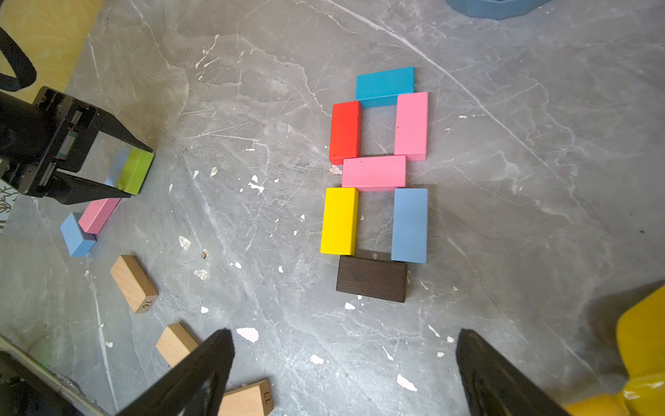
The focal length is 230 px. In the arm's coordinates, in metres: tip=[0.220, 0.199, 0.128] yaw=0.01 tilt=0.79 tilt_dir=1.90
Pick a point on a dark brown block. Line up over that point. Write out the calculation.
Dark brown block: at (371, 278)
Going straight down, the gripper lands at: (382, 310)
Offset right in the picture ~ -0.006 m
Offset up in the picture ~ 0.024 m
Picture right, in the arm's axes = (cos(yaw), sin(yaw)) = (cos(0.01), sin(0.01)) = (1.000, 0.010)
Picture up, in the arm's axes = (-sin(yaw), cos(yaw)) = (-0.010, 1.000)
Move = offset right * picture right + offset up * picture up = -0.006 * (1.000, 0.010) + 0.024 * (-0.010, 1.000) = (-0.006, 0.024) m
Target = tip + move = (0.220, 0.199) + (-0.006, 0.024) = (0.214, 0.223) m
Length of the move = sqrt((-0.006)**2 + 0.024**2) = 0.025 m
Lined up to begin with (within 0.02 m)? 0.025 >= 0.02, so no
